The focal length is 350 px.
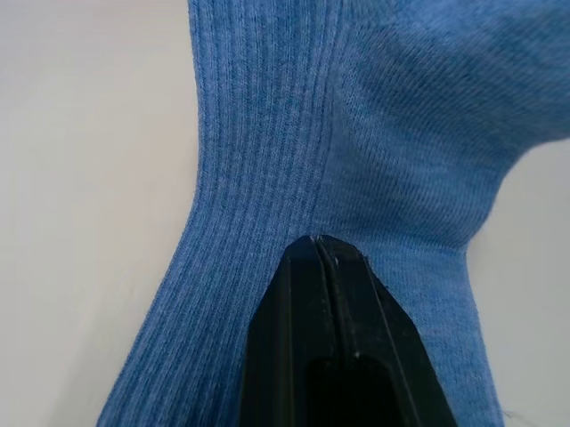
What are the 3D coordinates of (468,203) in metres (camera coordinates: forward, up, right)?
(0.090, 0.002, 0.047)

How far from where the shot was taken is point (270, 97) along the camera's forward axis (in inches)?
3.86

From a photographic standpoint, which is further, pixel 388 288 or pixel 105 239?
pixel 105 239

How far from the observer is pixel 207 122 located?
0.328 feet

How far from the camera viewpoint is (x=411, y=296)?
0.087 meters

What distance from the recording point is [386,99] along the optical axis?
8.1 centimetres

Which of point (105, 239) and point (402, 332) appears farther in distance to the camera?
point (105, 239)

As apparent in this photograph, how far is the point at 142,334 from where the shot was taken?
3.28 inches

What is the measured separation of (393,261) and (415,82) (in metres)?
0.044

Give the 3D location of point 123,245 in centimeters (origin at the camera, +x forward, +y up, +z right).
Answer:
(11.0, -1.0, -5.0)

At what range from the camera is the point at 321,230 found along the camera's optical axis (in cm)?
10.0

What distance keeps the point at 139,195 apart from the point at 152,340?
2.26 inches

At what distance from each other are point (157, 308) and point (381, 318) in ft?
0.177

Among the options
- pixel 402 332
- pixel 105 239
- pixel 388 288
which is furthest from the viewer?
pixel 105 239

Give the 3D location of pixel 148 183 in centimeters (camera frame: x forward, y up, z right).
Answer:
(12.4, 1.0, -4.8)

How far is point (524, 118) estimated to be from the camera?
0.234 ft

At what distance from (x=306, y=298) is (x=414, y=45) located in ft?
0.179

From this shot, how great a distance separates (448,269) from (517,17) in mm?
59

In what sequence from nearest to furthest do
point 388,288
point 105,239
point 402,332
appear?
point 402,332, point 388,288, point 105,239

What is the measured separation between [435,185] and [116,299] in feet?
0.300

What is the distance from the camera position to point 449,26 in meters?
0.068

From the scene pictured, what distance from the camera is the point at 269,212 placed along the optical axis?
3.93 inches
